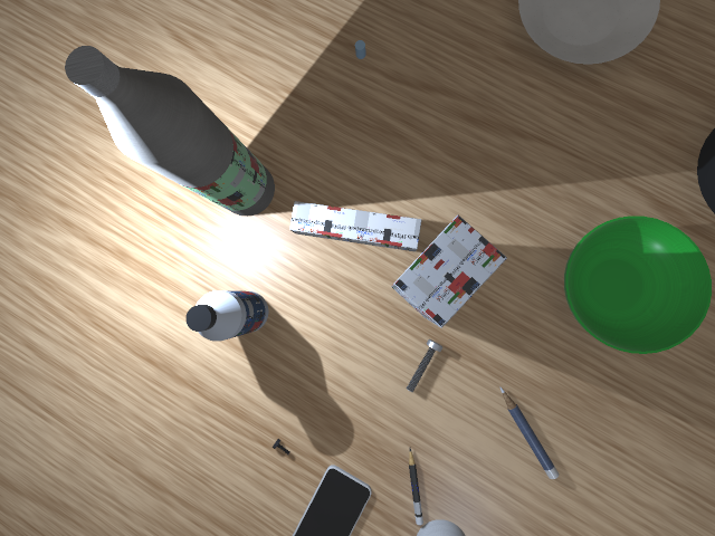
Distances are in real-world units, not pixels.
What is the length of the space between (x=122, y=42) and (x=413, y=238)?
58.9 centimetres

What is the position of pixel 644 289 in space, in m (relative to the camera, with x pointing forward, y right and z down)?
(0.511, 0.404, 0.031)

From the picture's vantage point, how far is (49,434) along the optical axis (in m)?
0.57

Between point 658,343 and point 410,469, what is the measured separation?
372mm

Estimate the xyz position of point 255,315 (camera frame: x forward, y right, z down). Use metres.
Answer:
(0.499, -0.141, 0.065)

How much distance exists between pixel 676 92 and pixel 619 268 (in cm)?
27.6

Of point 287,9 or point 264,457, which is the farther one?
point 287,9

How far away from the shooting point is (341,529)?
516mm

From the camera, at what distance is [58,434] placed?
0.57m

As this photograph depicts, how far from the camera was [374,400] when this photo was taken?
533 mm

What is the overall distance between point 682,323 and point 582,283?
0.12 meters

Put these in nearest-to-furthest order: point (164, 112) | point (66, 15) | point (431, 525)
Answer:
1. point (164, 112)
2. point (431, 525)
3. point (66, 15)

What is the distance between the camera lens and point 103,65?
0.26 metres

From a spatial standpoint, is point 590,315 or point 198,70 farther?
point 198,70

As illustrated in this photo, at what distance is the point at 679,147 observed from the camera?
525 millimetres

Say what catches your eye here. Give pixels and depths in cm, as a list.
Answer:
- marker (531, 437): 49.9 cm
- bolt (423, 364): 51.6 cm
- box (355, 226): 51.6 cm

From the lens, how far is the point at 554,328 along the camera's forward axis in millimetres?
520

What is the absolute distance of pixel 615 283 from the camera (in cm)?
51.4
